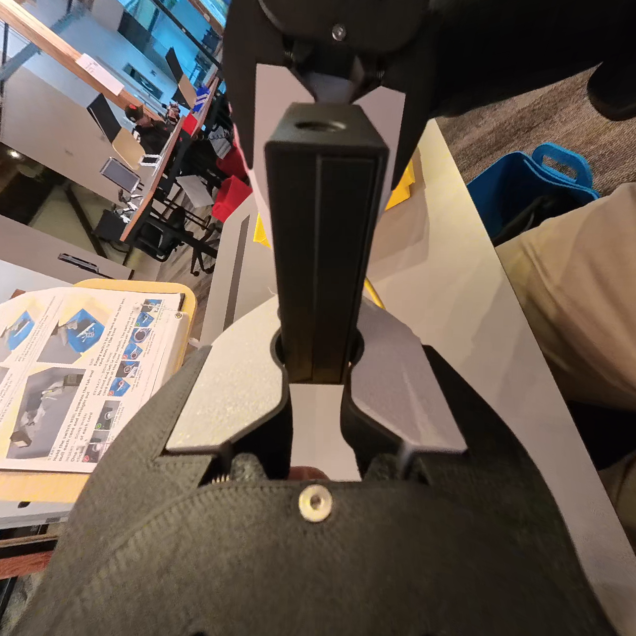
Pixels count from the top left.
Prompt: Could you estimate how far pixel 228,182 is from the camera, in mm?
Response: 2972 millimeters.

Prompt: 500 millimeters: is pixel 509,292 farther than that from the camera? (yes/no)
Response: No.

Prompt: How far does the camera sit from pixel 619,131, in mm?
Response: 851 millimeters.

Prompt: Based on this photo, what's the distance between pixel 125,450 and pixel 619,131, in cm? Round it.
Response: 142 centimeters.

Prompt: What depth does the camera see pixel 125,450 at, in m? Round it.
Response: 0.06 meters.

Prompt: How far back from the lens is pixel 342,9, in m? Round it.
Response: 0.11 meters.

